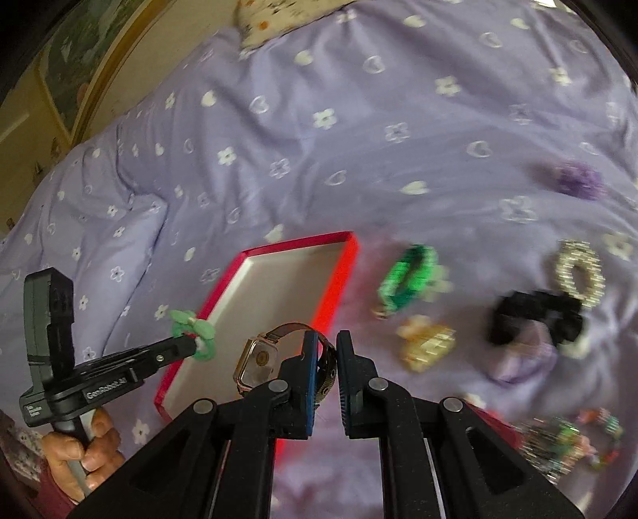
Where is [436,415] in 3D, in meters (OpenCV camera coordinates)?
(0.037, 0.046, 0.064)

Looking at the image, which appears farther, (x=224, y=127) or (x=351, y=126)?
(x=224, y=127)

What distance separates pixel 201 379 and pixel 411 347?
259 mm

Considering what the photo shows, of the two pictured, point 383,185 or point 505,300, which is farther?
point 383,185

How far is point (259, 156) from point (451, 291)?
1.481 ft

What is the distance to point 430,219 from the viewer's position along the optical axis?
0.256m

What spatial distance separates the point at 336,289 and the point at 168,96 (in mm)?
647

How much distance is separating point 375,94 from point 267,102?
211 mm

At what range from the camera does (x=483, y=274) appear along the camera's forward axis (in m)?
0.188

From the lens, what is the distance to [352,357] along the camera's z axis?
97mm

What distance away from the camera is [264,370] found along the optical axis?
13.5 centimetres

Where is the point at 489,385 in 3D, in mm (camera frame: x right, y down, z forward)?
(119, 80, 134)

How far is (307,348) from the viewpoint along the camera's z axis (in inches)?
4.04

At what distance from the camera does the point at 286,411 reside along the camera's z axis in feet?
0.231

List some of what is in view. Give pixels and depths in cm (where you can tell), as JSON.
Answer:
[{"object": "black scrunchie", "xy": [536, 315]}, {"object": "gold square wristwatch", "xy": [257, 361], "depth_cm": 13.6}, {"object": "rhinestone hoop", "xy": [578, 273]}, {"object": "purple scrunchie", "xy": [578, 179]}, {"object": "gold hair clip", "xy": [429, 347], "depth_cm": 15.9}, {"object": "bright green bracelet", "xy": [407, 277]}]

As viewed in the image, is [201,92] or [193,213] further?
[193,213]

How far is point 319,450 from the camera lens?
15.2 cm

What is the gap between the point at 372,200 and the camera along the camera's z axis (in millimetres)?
322
